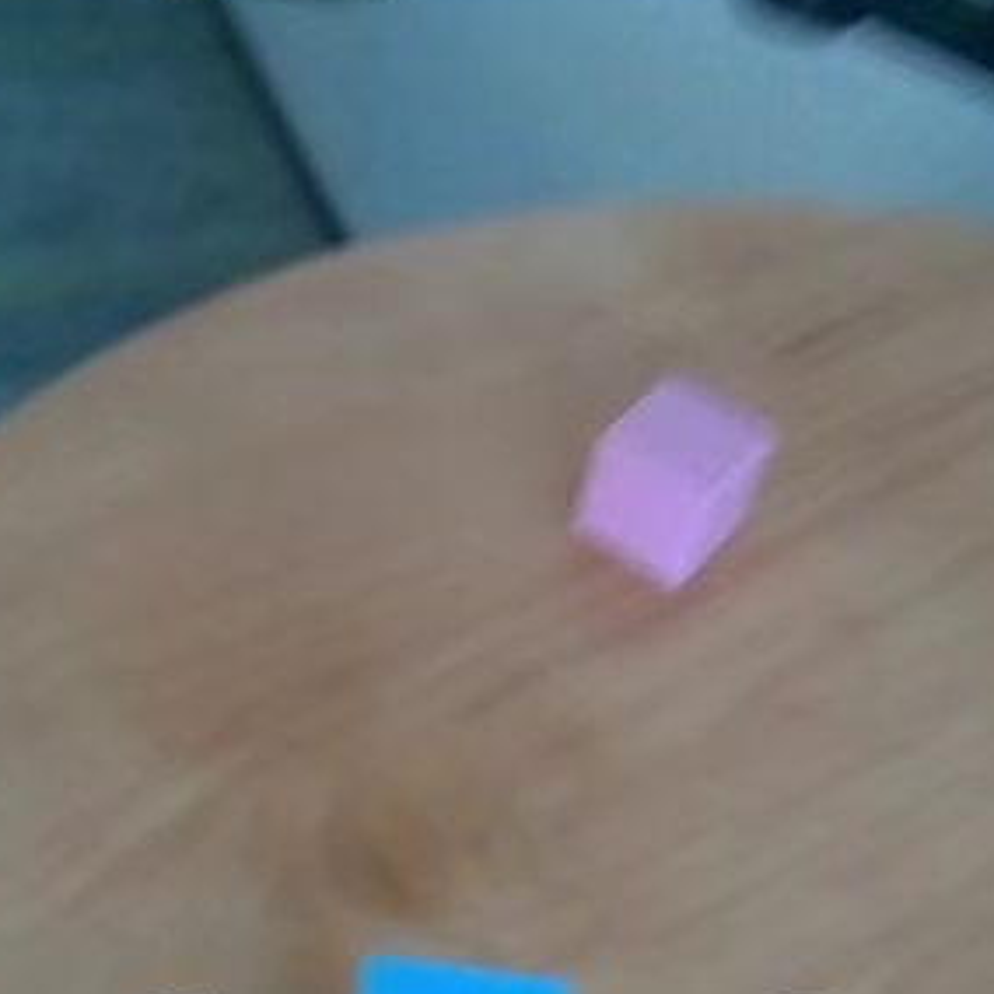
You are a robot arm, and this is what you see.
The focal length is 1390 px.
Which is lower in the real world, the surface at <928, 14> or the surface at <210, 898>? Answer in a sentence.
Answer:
The surface at <210, 898> is lower.
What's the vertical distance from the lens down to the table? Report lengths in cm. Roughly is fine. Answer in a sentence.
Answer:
It's 24 cm up.
